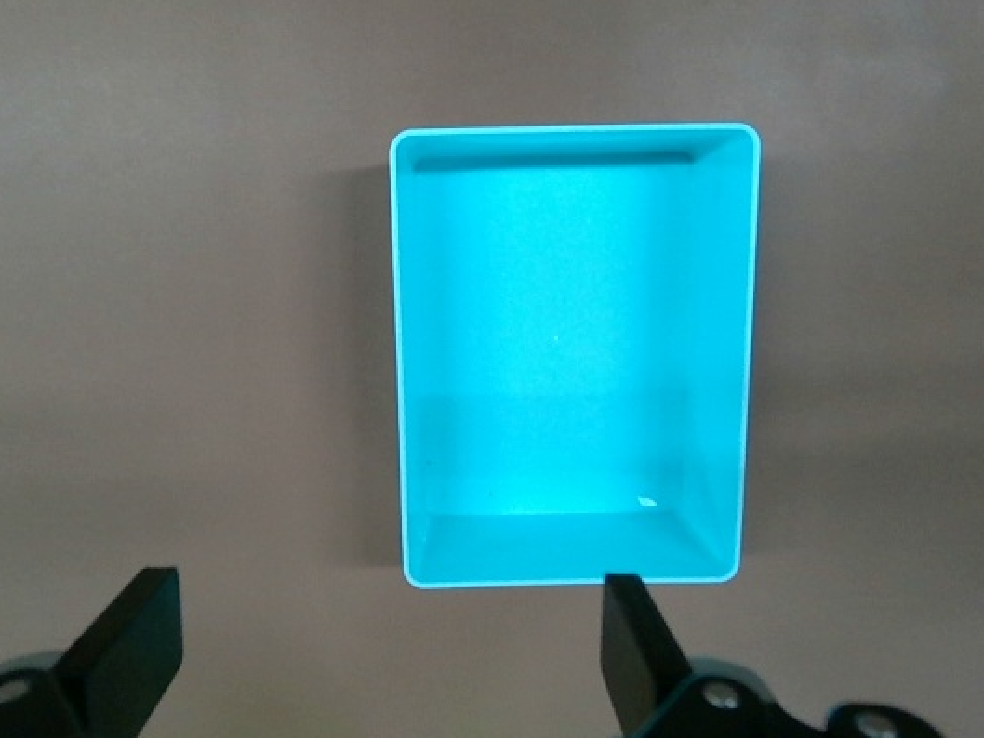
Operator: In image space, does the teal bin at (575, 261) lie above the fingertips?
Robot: yes
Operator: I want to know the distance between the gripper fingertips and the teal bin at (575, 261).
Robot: 43.3 cm
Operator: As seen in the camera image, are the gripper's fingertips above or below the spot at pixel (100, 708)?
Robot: above
